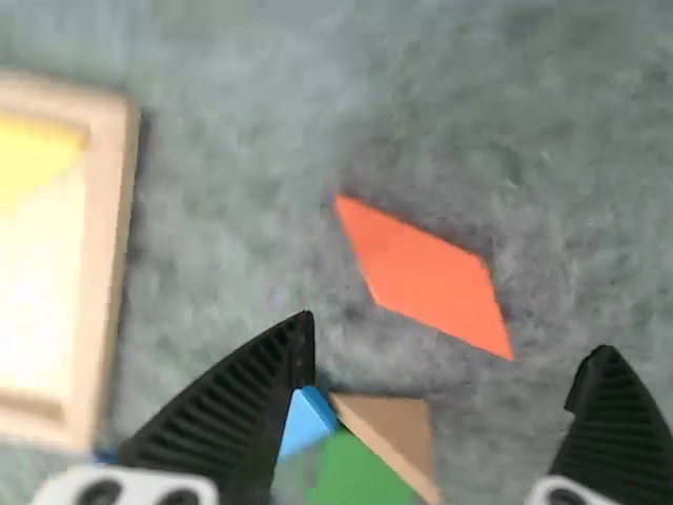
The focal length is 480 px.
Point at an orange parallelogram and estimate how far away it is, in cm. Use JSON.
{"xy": [426, 276], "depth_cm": 15.1}
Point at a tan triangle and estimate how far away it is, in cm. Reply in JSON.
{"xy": [394, 431], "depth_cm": 15.8}
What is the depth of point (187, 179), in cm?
14.7
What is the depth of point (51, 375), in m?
0.168
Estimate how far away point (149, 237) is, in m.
0.153
